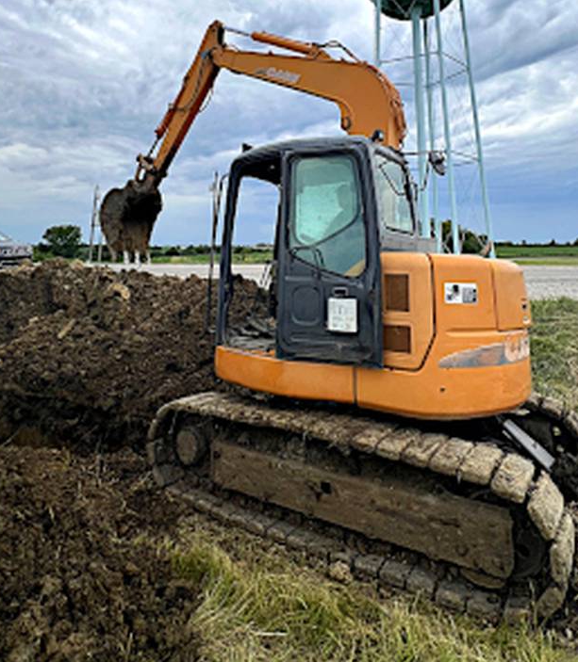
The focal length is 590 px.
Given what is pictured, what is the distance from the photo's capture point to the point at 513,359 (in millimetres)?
4018

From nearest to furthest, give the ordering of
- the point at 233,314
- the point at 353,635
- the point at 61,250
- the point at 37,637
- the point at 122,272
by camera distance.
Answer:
1. the point at 37,637
2. the point at 353,635
3. the point at 233,314
4. the point at 122,272
5. the point at 61,250

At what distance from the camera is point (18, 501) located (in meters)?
3.78

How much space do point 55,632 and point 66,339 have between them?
5290 mm

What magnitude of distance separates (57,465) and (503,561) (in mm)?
3407

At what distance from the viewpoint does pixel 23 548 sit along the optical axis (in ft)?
10.8

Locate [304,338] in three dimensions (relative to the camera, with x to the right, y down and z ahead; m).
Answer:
(0.11, 0.05, 4.16)

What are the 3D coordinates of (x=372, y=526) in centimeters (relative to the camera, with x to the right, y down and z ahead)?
(54, 125, 385)

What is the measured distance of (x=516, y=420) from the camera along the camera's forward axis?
5113 mm

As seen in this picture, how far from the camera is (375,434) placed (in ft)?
12.4

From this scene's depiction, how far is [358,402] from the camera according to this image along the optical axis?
3.99 m

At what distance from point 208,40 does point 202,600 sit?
19.3 feet

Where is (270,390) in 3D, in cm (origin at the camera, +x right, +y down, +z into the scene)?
(-14, 43, 437)

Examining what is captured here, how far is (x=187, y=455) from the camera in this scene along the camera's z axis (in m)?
4.88

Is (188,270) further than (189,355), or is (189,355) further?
(188,270)

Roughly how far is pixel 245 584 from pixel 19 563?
1.26 m

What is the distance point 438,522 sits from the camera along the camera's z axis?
3617 millimetres

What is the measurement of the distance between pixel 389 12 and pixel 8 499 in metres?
21.9

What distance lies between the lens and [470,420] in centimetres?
445

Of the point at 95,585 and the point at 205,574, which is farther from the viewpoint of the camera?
the point at 205,574

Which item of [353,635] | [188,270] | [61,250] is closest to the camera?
[353,635]

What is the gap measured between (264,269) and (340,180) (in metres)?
1.62
